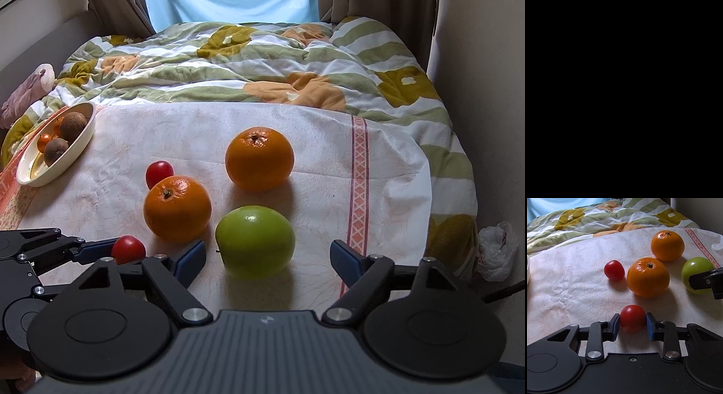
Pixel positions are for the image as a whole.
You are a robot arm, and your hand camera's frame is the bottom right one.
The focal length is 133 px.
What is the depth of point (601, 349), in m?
0.068
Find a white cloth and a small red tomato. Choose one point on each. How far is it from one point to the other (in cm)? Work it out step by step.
White cloth: pixel (564, 279), depth ~ 21.9 cm
Small red tomato: pixel (633, 317), depth ~ 13.5 cm
Difference across the image ~ 13.4 cm
Depth difference = 21.9 - 13.5 = 8.4 cm
Distance = sqrt(difference across the image**2 + depth difference**2) = sqrt(13.4**2 + 8.4**2) = 15.8 cm
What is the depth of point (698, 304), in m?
0.176
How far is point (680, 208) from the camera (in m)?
1.046
